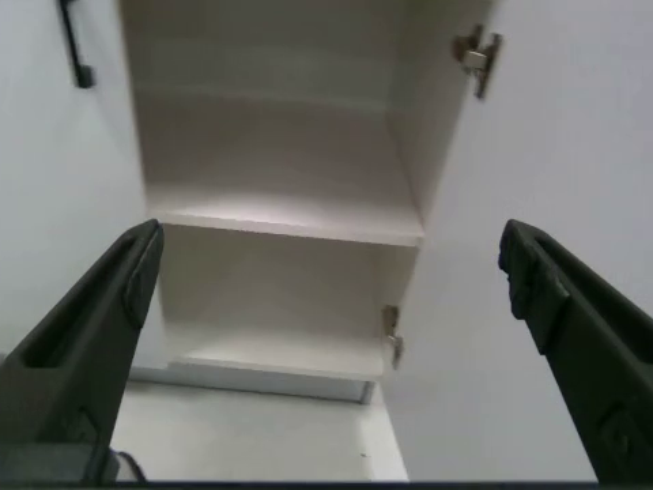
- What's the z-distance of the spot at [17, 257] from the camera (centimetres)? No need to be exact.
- 59cm.
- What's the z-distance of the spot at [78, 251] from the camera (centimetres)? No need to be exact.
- 58cm.
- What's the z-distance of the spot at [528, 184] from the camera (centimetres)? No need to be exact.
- 37cm.
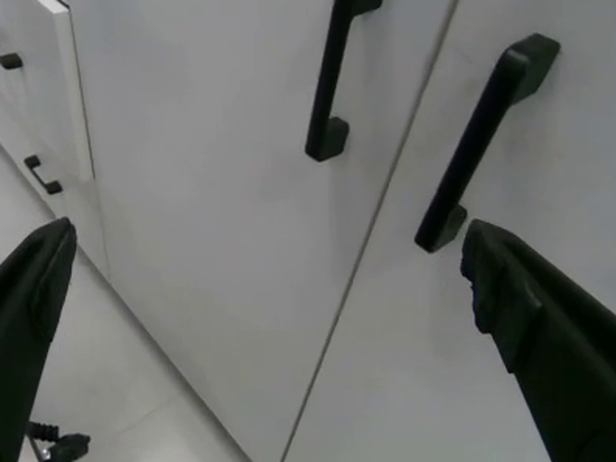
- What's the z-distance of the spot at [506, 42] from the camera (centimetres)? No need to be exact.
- 20cm.
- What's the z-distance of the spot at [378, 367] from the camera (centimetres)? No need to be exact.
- 34cm.
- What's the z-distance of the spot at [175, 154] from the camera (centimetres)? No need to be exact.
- 44cm.
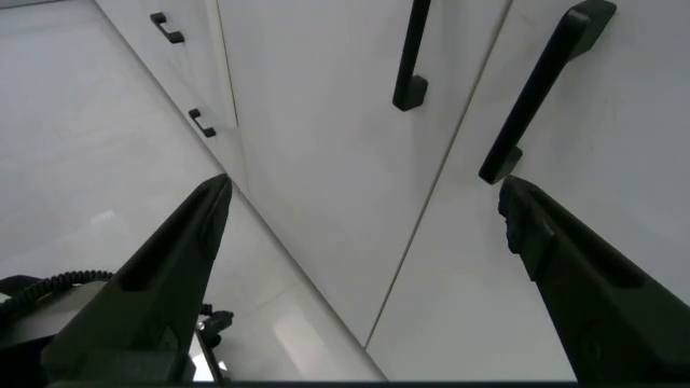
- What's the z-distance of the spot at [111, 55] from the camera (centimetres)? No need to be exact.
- 120cm.
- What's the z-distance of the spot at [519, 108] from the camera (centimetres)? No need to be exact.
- 17cm.
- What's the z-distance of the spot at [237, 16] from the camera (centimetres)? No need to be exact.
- 43cm.
